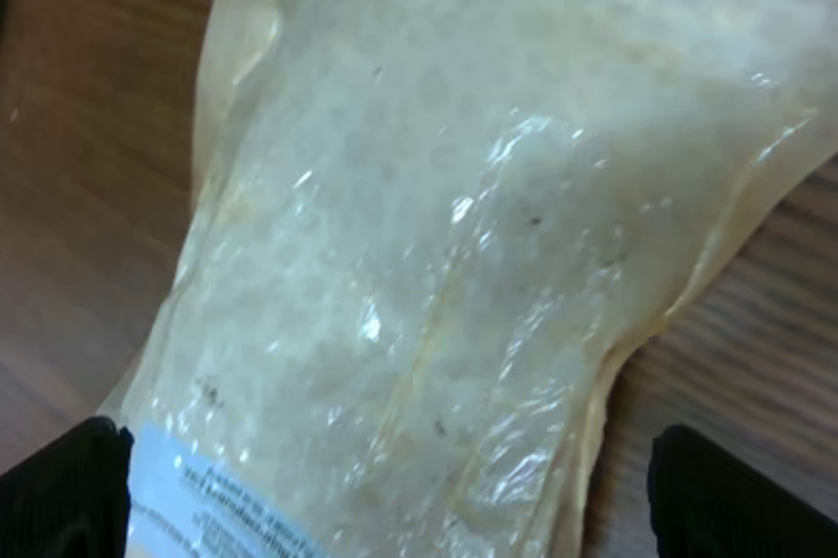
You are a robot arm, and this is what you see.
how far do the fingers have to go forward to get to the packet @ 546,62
0.06 m.
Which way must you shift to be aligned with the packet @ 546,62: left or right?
Right.
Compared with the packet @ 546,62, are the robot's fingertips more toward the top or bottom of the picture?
Bottom.
